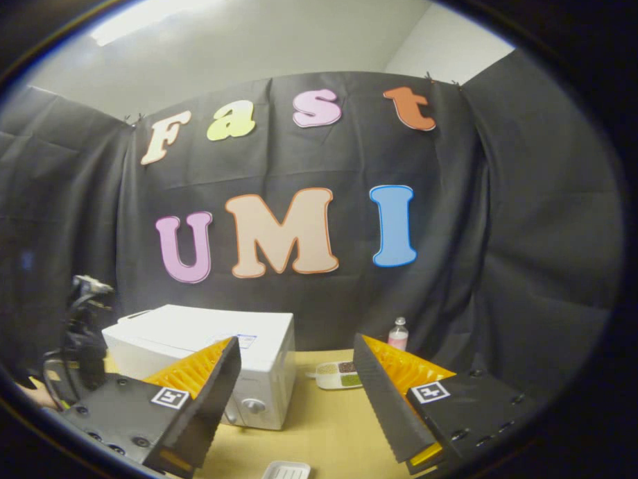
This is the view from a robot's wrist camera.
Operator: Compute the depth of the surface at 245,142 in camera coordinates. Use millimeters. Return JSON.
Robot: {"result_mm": 736}
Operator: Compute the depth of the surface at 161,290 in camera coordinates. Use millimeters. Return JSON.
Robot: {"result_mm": 714}
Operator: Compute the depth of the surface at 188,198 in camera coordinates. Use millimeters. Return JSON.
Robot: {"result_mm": 730}
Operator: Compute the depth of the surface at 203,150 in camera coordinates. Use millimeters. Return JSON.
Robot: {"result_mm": 738}
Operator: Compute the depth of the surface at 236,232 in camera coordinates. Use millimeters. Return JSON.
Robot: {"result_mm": 721}
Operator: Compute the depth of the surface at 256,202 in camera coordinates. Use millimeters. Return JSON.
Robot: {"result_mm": 722}
